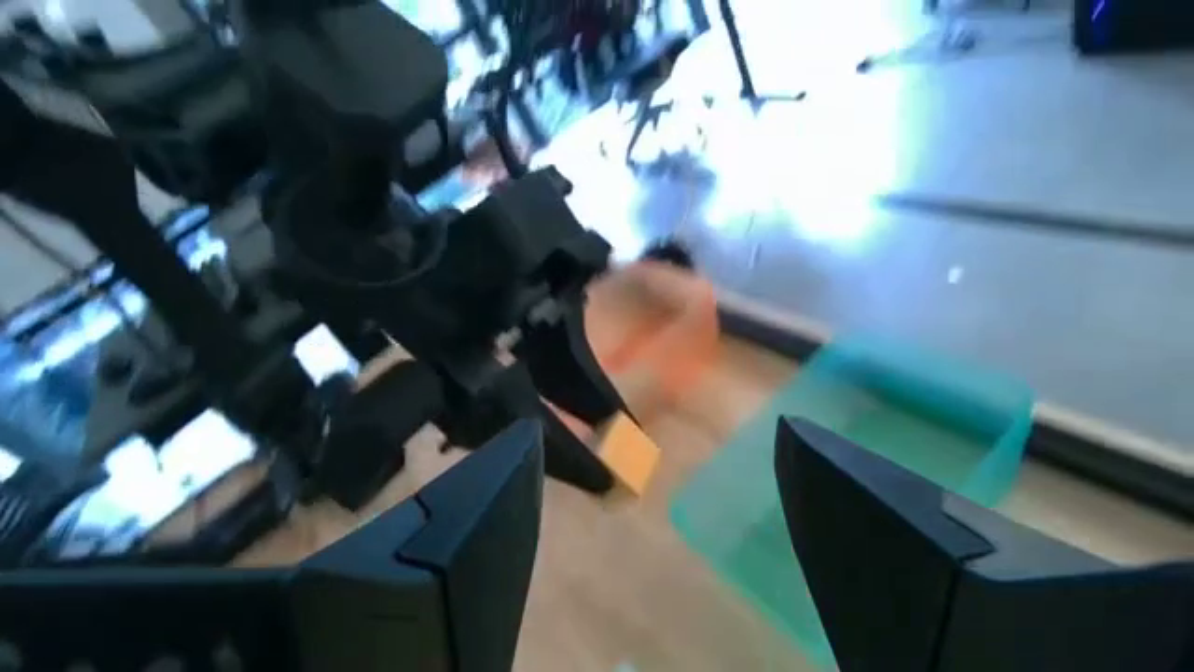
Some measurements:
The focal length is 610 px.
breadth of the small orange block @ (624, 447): 3 cm
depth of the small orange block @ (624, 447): 29 cm
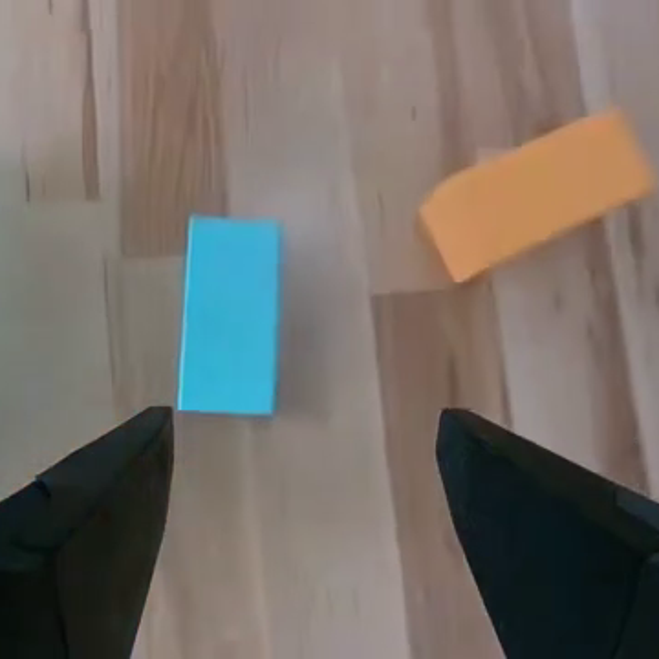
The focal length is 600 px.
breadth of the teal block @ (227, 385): 3 cm
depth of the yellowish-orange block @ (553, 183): 18 cm
